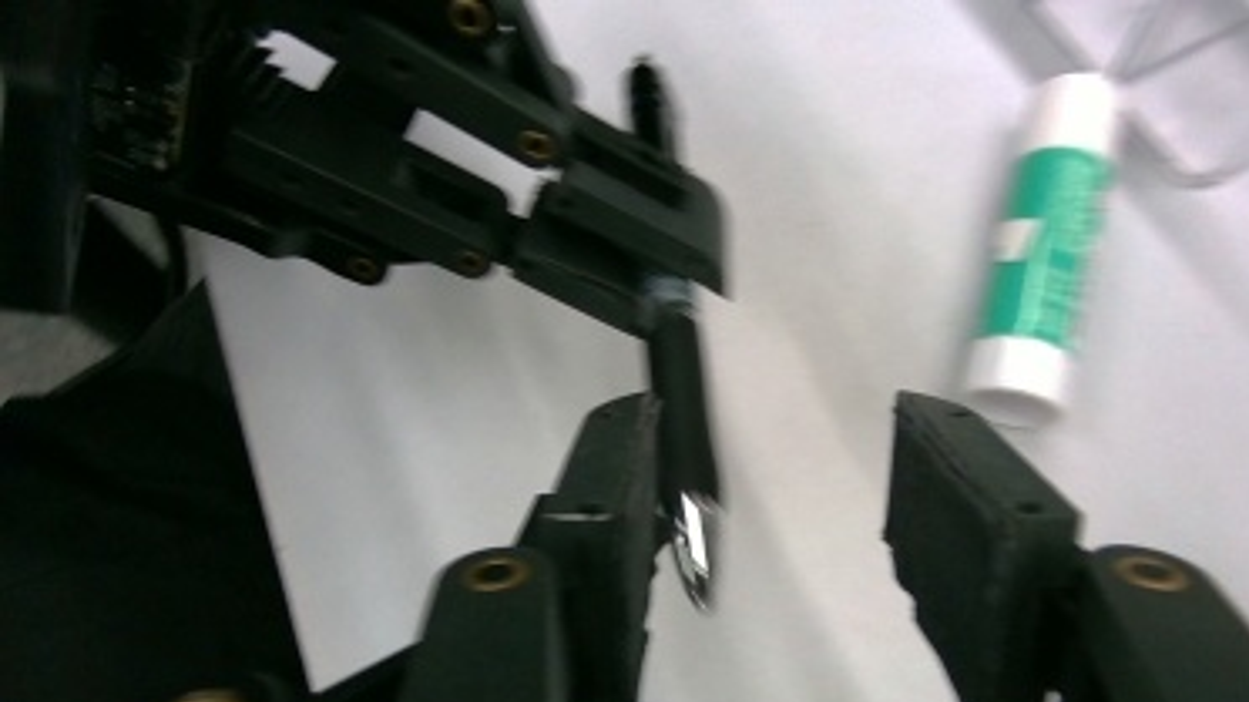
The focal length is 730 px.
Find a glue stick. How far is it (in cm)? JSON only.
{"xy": [1022, 361], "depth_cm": 17.6}
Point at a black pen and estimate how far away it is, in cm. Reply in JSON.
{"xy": [689, 492], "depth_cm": 12.6}
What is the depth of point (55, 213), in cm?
11.0
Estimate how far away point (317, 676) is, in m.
0.193
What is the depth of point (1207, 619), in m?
0.061
